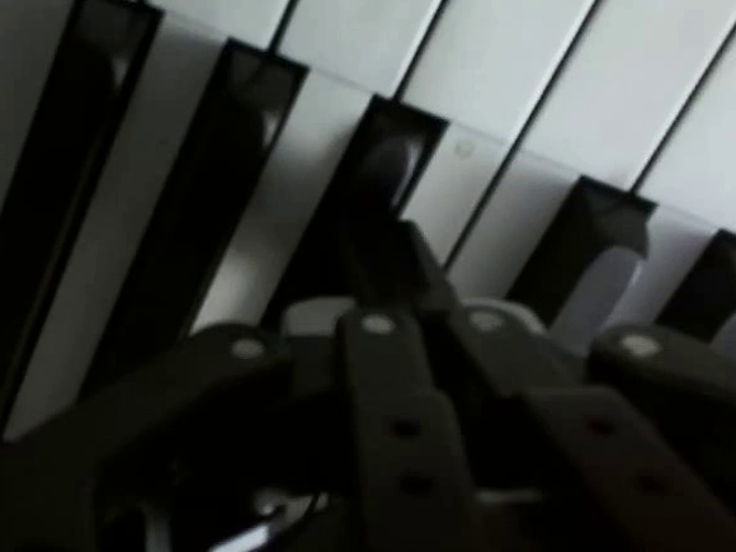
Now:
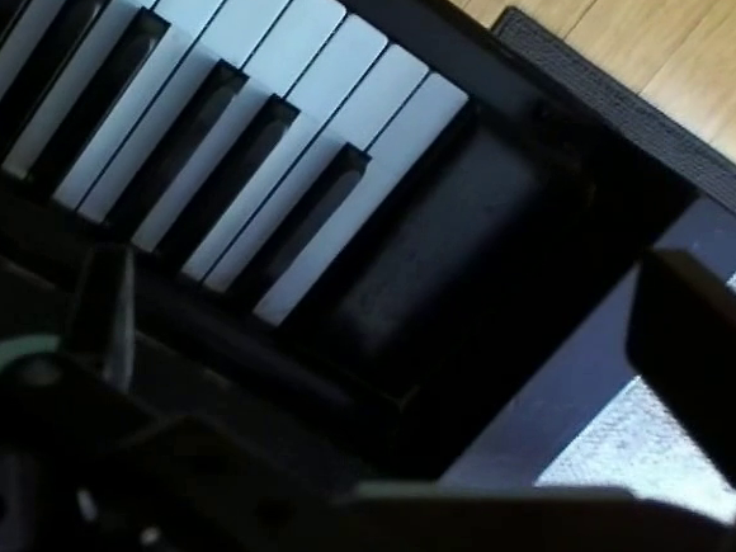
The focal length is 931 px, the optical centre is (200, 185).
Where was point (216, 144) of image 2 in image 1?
hidden
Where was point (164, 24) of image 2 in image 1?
[432, 123]
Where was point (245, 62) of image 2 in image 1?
[644, 172]
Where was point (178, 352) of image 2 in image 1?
out of view
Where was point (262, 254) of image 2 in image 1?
out of view
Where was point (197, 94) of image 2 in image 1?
[535, 259]
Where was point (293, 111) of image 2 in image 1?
out of view
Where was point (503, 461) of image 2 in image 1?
out of view
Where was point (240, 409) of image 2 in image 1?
out of view
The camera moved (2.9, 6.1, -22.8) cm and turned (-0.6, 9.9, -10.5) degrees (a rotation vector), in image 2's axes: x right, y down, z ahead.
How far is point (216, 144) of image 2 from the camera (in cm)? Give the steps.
Match in image 1: hidden, so can't triangulate
Estimated depth: about 41.8 cm
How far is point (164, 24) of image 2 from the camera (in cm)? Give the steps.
Match in image 1: (432, 123)
Lens distortion: small
With the camera's turn undone = (432, 123) rotated by (0.6, -9.9, 10.5) degrees = (276, 143)
Shift in y = 143 - 24 = 119 px
Pixels from centre = 143 - 185 = -42 px
Depth = (focal length * move down - pixels from centre * move ahead) / shift = (931 * 6.1 - (-42) * (-22.8)) / 119 = (5679.1 - 957.6) / 119 = 4721.5 / 119 = 39.7 cm
